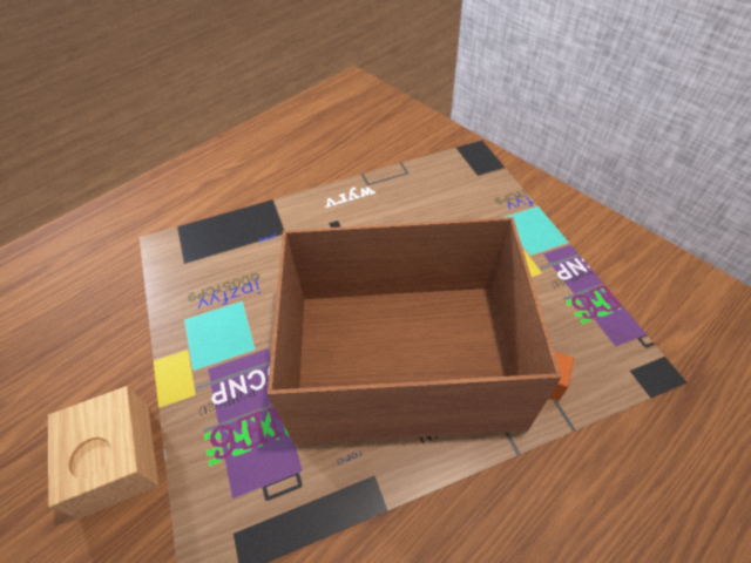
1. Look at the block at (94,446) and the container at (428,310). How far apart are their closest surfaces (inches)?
3.9
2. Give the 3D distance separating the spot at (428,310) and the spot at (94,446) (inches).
10.6
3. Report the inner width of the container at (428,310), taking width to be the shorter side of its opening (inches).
5.0
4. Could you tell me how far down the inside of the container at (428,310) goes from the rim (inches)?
3.4
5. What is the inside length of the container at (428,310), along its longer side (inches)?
6.6
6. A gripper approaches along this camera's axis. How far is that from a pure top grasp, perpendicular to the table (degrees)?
37
